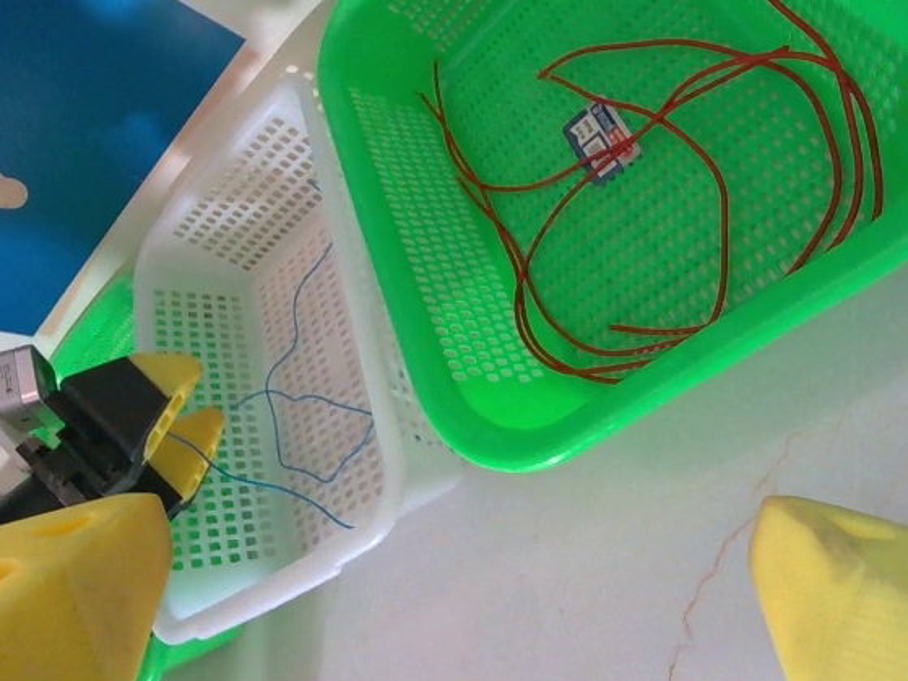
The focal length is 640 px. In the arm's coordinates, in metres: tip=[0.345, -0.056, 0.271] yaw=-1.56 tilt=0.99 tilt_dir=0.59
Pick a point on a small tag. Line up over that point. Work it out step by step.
Small tag: at (601, 137)
Where the gripper would land: (832, 512)
Gap right in the image: about -0.091 m
Gap up in the image: about 0.221 m
Image right, in the arm's axes = (cos(yaw), sin(yaw)) = (cos(-1.56), sin(-1.56)) = (0.011, -1.000)
Image up, in the arm's axes = (-sin(yaw), cos(yaw)) = (1.000, 0.011)
Move = gap right * image right + gap up * image up = -0.091 * (0.011, -1.000) + 0.221 * (1.000, 0.011) = (0.220, 0.093) m
Goal = tip + move = (0.345, -0.056) + (0.220, 0.093) = (0.565, 0.037) m
Length of the move = sqrt(0.220^2 + 0.093^2) = 0.239 m
Lined up before the move (within 0.02 m)? 0.239 >= 0.02, so no
